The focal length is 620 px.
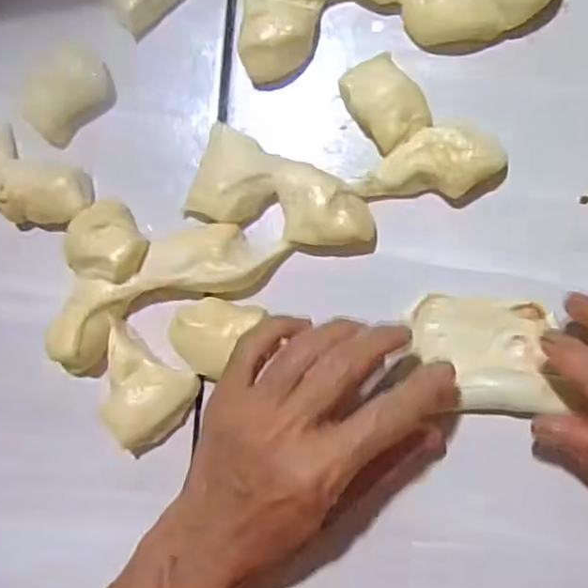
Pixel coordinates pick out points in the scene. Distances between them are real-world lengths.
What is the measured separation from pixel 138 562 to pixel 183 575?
2.4cm

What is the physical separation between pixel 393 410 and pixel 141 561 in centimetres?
14.0

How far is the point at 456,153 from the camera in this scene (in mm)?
324

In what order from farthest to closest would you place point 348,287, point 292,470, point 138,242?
point 348,287 > point 138,242 > point 292,470

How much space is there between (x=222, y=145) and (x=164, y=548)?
210mm

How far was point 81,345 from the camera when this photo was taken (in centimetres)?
34.4

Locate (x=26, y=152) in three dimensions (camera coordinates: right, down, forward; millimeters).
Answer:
(-159, -85, 375)

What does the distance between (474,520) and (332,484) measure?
14.2cm

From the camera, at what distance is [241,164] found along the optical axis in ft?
1.141

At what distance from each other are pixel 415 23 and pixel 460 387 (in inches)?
8.10

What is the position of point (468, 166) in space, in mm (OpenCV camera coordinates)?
(94, -68, 324)

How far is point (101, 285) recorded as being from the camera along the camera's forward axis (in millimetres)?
348

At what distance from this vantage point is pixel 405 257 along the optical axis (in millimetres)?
525

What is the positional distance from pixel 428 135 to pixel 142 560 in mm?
257

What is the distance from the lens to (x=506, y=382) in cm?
31.8

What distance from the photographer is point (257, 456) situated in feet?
0.909

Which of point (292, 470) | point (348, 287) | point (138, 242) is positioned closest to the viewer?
point (292, 470)

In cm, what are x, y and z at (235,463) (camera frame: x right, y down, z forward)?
(-2.6, 7.6, 28.4)

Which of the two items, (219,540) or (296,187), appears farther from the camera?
(296,187)

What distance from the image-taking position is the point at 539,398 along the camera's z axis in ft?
1.019

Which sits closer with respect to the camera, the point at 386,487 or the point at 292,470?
the point at 292,470

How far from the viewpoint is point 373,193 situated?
339 mm
